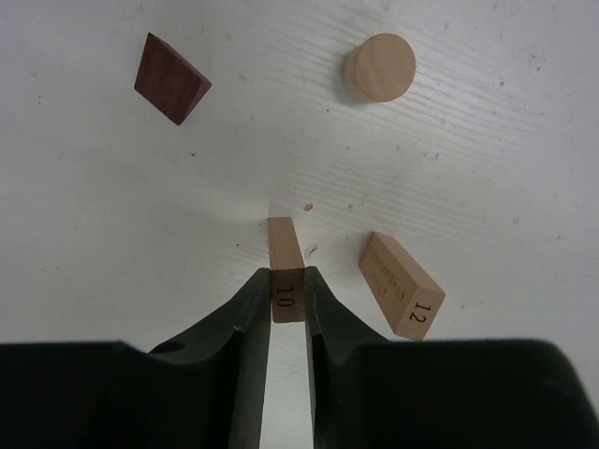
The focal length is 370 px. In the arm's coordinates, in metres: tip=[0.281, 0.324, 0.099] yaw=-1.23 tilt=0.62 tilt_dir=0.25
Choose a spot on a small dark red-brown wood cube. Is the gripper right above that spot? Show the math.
Small dark red-brown wood cube: at (167, 81)
Going straight down, the gripper lands at: (288, 274)
Gap right in the picture: about -0.054 m
Gap up in the picture: about 0.081 m
Picture right, in the arm's axes = (cos(yaw), sin(yaw)) = (cos(-1.23), sin(-1.23)) = (0.334, -0.942)
Picture up, in the arm's axes = (-sin(yaw), cos(yaw)) = (0.942, 0.334)
Move = gap right * picture right + gap up * picture up = -0.054 * (0.334, -0.942) + 0.081 * (0.942, 0.334) = (0.058, 0.078) m
Goal = tip + move = (0.281, 0.324) + (0.058, 0.078) = (0.339, 0.402) m
Distance to move = sqrt(0.058^2 + 0.078^2) = 0.097 m
Lined up (within 0.02 m)? 0.097 >= 0.02, so no
